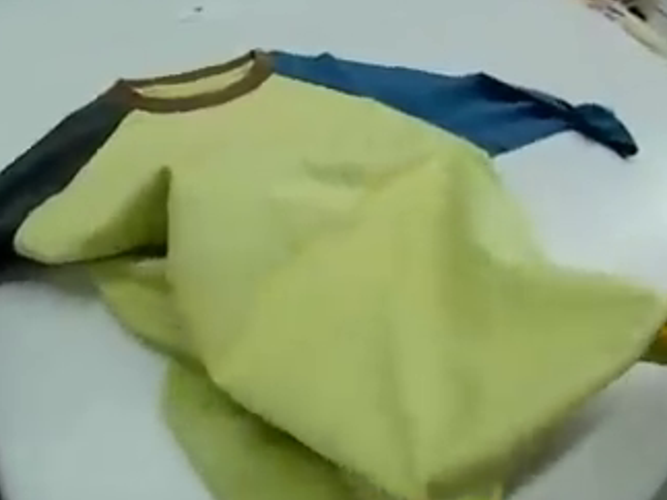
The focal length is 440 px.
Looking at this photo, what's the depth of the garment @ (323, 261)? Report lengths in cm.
approximately 22.1 cm
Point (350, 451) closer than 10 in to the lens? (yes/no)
yes
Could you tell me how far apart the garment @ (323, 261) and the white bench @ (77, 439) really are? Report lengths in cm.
approximately 14.9 cm
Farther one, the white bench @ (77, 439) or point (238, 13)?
point (238, 13)
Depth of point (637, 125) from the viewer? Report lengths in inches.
approximately 19.1 in
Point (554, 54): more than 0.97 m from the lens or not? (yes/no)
no
